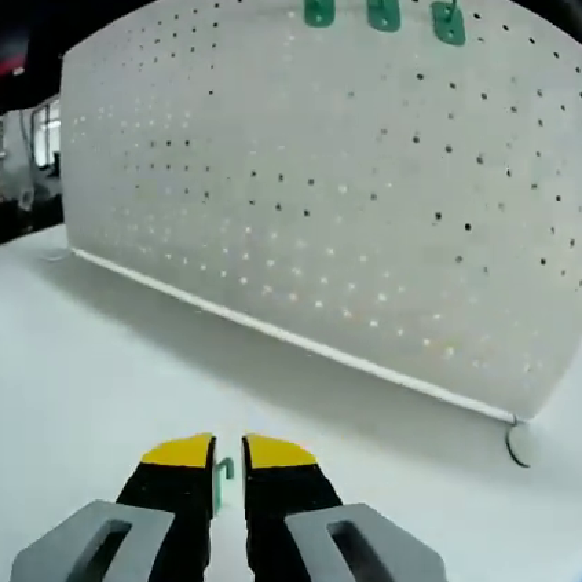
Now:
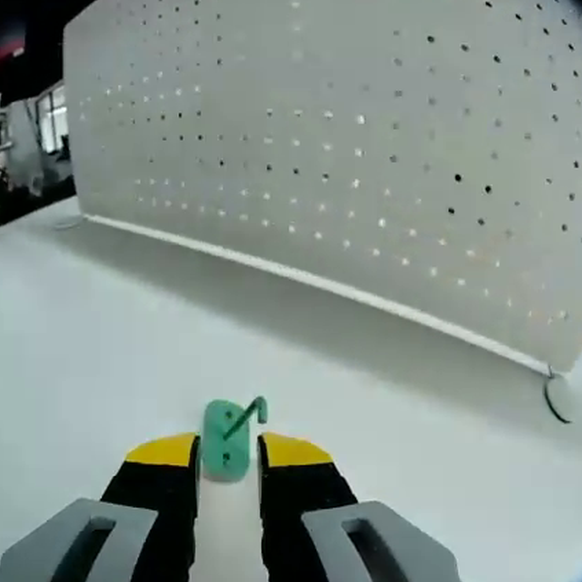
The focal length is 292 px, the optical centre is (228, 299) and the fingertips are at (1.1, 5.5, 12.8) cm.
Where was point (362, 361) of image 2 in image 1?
[328, 417]
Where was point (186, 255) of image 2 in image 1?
[168, 303]
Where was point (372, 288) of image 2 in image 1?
[344, 346]
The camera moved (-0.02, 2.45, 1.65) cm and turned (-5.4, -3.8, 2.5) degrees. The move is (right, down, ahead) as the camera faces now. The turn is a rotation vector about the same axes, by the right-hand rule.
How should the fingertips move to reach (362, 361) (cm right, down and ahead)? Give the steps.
Same point in image 1: (328, 417)
Lens distortion: too large to triangulate
Depth ≈ 18.4 cm
Right of the camera ≈ 9.3 cm
Down from the camera ≈ 4.3 cm
From the fingertips = (right, down, depth) − fingertips = (9.3, 4.3, 18.4) − (1.1, 5.5, 12.8) = (8.2, -1.2, 5.6) cm
If I closed now, would that point be between the fingertips? no
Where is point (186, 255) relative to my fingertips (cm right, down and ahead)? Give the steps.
Same point in image 1: (168, 303)
Lens distortion: small
Corrected for the turn = (168, 303) rotated by (5.4, 3.8, -2.5) degrees = (187, 278)
Parallax in y = 278 − 255 = 23 px
Pixels from centre = 278 − 299 = -21 px
Depth = (focal length × move down − pixels from centre × move ahead) ÷ parallax = (292 × 2.45 − (-21) × 1.65) ÷ 23 = (715.4 − (-34.65)) ÷ 23 = 750.05 ÷ 23 = 32.6 cm
Right of the camera = (x − centre x) × depth ÷ focal length = (186 − 228) × 32.6 ÷ 292 = -4.7 cm
Down from the camera = (y − centre y) × depth ÷ focal length = (255 − 299) × 32.6 ÷ 292 = -4.9 cm
From the fingertips = (right, down, depth) − fingertips = (-4.7, -4.9, 32.6) − (1.1, 5.5, 12.8) = (-5.8, -10.4, 19.8) cm
If I closed now, would that point be between the fingertips? no
